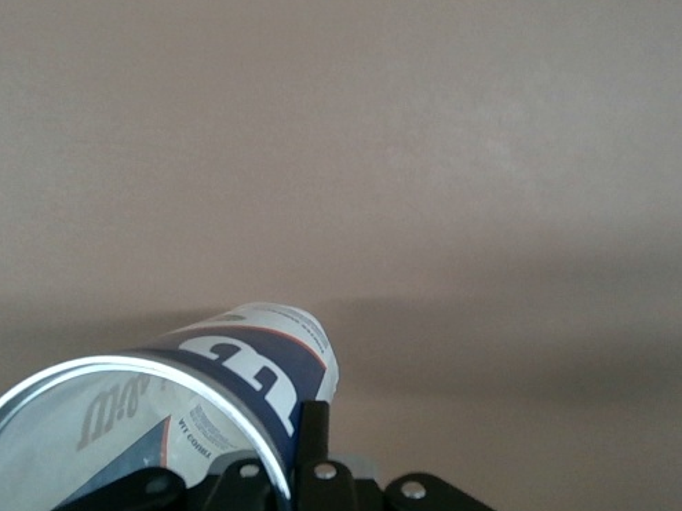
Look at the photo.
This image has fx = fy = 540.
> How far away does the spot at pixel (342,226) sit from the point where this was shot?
Depth: 15.9 inches.
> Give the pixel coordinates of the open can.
(234,364)
